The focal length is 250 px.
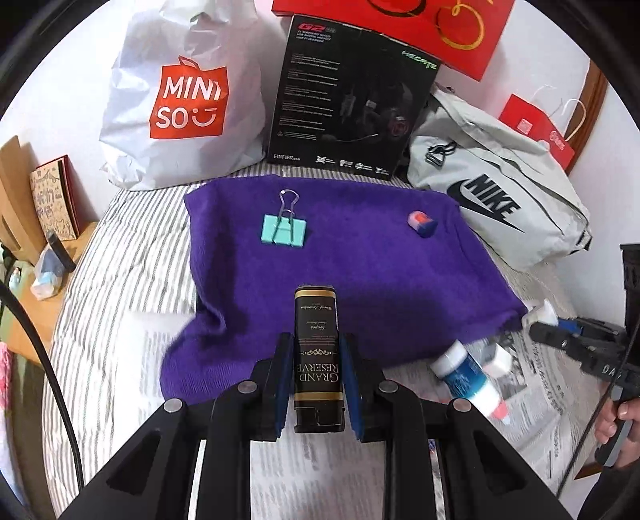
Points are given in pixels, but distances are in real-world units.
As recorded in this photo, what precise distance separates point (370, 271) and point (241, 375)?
6.45 inches

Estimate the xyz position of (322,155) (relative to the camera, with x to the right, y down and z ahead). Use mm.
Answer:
(10, -186, 341)

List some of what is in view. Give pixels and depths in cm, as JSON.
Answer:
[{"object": "purple towel", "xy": [360, 256], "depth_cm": 25.7}, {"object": "black tin", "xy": [317, 348], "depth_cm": 11.7}]

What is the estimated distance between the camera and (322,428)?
0.098 meters

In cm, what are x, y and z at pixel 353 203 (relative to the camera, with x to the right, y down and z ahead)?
(4.7, -9.4, 29.7)

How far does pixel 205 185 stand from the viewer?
0.756 feet

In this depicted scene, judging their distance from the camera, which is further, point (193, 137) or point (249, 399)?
point (193, 137)

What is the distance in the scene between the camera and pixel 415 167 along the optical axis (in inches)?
14.40

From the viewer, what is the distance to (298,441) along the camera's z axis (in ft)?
0.483

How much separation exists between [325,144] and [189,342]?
0.318 meters

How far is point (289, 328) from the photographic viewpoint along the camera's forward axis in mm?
194

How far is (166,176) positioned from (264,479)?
33.6 centimetres

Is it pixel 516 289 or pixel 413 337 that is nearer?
pixel 413 337

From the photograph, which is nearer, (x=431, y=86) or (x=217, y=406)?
(x=217, y=406)

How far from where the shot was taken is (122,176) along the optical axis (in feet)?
0.764

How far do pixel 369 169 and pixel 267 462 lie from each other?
40.4 cm

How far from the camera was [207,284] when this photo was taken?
16.9cm

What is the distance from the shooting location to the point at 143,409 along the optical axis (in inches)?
5.11
